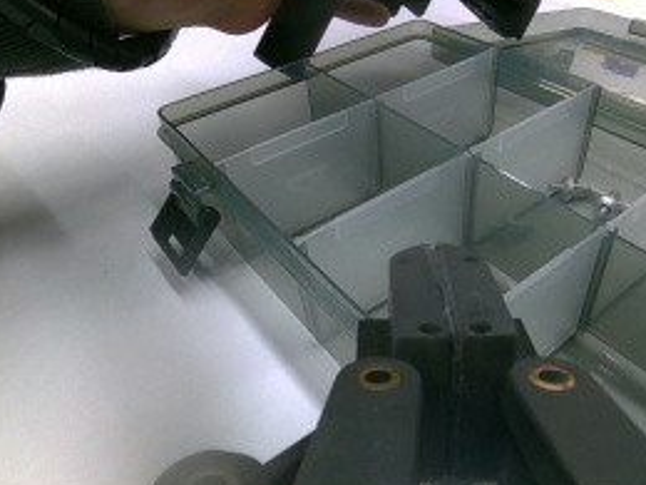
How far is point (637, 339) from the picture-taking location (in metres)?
0.135

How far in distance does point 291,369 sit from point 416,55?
16.3 cm

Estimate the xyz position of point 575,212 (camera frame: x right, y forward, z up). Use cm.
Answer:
(6.6, 13.4, 0.8)

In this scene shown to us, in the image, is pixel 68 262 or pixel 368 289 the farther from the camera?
pixel 68 262

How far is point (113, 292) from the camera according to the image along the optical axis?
0.194 m

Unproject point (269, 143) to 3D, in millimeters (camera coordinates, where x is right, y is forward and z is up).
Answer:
(-17, 177, 32)

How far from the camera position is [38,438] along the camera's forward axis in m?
0.154

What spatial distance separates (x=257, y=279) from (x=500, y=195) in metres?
0.086

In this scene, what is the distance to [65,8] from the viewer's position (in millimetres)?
185

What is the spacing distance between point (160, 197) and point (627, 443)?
0.210m

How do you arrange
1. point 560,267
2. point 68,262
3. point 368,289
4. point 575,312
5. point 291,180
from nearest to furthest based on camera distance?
1. point 560,267
2. point 575,312
3. point 368,289
4. point 291,180
5. point 68,262

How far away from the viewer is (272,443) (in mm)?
142

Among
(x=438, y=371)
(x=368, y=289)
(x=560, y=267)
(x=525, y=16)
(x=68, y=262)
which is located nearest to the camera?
(x=438, y=371)

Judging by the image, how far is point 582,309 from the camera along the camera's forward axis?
0.474ft

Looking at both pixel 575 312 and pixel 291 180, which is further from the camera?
pixel 291 180

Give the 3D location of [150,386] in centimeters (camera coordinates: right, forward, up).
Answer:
(-4.9, 16.2, -4.2)

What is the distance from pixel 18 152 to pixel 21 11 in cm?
11.8

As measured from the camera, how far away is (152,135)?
27.6cm

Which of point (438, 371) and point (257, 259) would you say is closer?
point (438, 371)

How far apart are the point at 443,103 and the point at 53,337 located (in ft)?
0.530

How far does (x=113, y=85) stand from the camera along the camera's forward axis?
32.7 centimetres

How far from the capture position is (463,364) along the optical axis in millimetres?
75

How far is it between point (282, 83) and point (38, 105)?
166 mm
